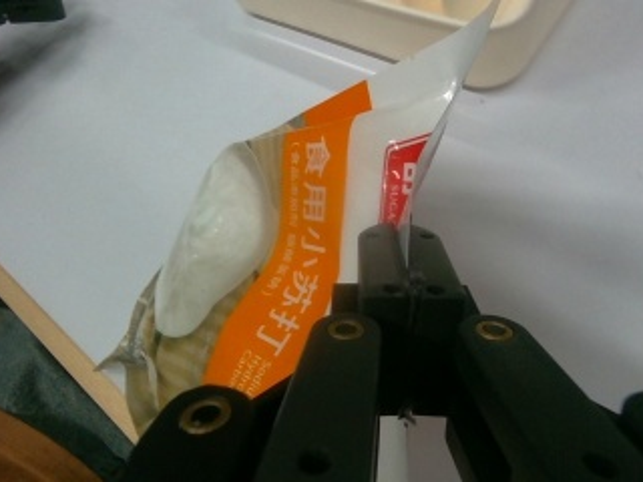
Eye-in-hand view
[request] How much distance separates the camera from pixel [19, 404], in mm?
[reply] 334 mm
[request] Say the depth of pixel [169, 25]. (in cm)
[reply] 35.5 cm
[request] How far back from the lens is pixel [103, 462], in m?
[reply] 0.298 m
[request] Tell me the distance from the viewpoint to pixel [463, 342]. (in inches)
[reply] 2.7 in
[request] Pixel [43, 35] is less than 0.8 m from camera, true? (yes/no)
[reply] yes
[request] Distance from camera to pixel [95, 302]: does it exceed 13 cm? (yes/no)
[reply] yes
